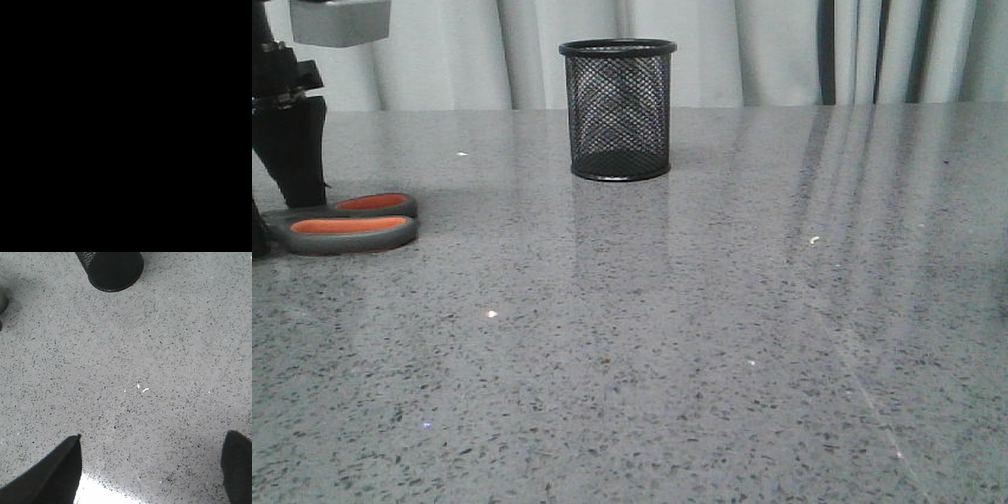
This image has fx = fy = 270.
Operator: relative position of the bucket at column 110, row 268 wrt fingertips in gripper coords
Robot: left: 5.5 cm, up: 8.1 cm, forward: 30.0 cm
